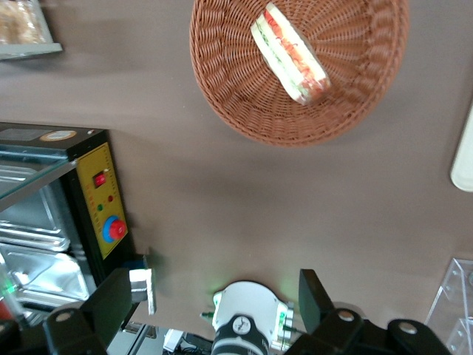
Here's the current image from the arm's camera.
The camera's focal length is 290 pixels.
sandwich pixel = <290, 54>
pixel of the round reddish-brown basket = <244, 111>
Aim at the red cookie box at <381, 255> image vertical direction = No red cookie box in view
